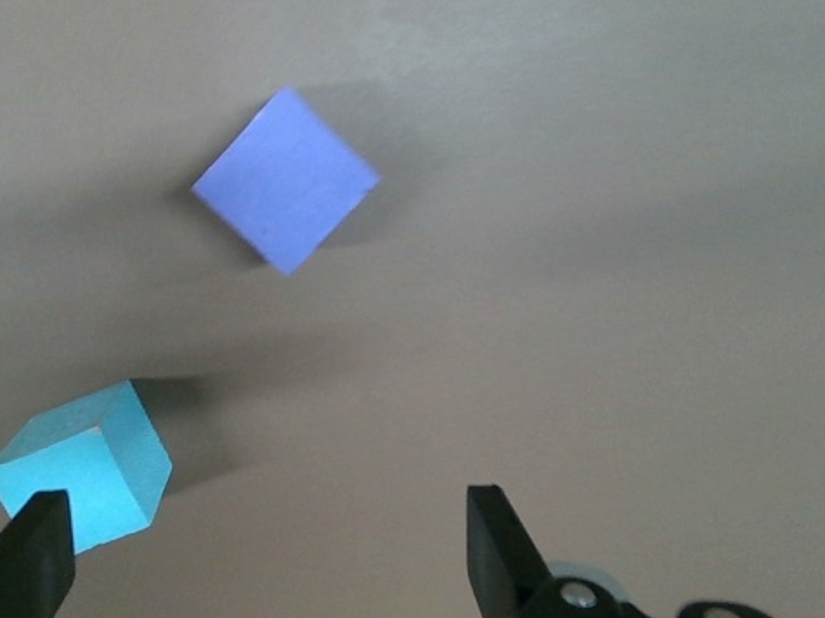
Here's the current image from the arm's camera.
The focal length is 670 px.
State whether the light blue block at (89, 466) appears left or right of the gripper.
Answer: left
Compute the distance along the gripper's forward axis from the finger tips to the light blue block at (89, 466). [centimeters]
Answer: 14.6
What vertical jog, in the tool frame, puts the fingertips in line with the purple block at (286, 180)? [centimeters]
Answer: up by 7.5
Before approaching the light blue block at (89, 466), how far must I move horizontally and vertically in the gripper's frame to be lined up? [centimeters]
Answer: left by 9.5; down by 5.9
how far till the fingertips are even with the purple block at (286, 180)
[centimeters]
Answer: 13.9
